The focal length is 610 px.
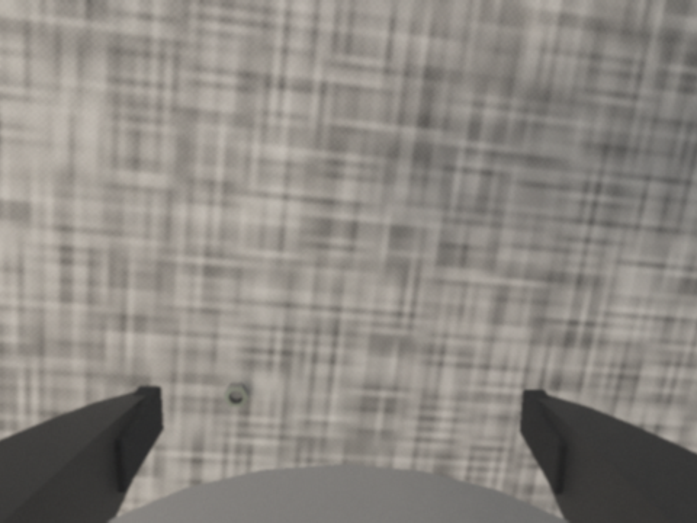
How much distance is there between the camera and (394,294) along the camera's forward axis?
27.7 cm

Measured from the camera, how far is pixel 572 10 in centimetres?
25.5

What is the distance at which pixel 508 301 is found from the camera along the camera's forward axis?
283 mm

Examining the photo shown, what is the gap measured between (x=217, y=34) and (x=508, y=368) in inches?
7.74

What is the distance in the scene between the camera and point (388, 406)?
29.0cm

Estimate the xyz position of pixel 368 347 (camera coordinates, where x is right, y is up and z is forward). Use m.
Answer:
(0.009, -0.040, 0.282)

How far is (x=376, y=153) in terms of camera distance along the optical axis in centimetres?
26.2

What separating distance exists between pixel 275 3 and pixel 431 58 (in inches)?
2.65

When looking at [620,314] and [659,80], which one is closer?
[659,80]

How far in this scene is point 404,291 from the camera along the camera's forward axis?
277mm

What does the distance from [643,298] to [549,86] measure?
11.0cm

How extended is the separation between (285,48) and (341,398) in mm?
157

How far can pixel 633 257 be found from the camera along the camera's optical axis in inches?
11.16

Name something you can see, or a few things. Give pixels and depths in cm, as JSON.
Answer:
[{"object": "nut", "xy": [234, 401], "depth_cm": 27.9}]

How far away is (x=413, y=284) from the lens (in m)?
0.277

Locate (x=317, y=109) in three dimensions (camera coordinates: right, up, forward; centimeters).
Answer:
(-1.3, 6.3, 25.5)
